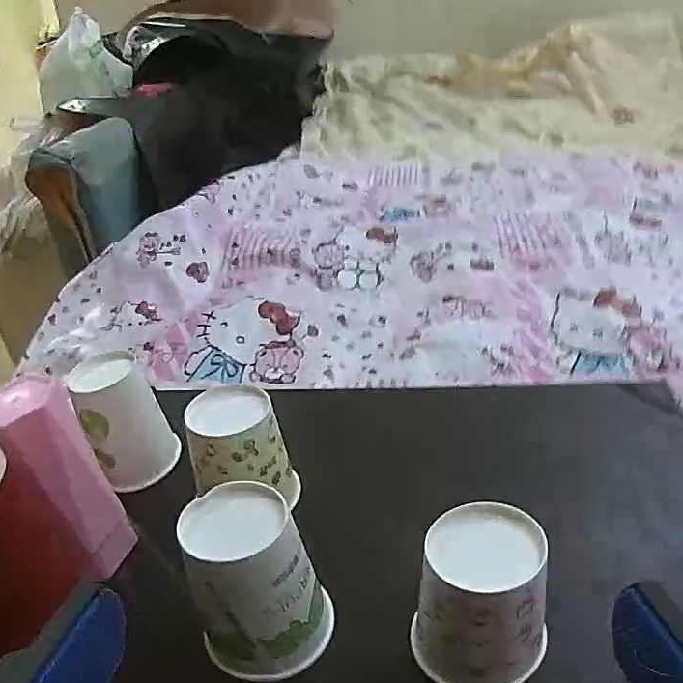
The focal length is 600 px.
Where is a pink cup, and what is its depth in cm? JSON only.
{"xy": [59, 472], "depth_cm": 28.8}
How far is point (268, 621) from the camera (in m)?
0.256
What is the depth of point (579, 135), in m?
1.049
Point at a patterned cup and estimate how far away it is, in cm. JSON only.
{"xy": [242, 443], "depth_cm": 33.0}
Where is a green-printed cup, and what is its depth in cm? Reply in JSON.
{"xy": [257, 579], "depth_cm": 24.5}
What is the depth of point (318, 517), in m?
0.367
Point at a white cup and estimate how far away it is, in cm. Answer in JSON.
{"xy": [122, 419], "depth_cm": 36.9}
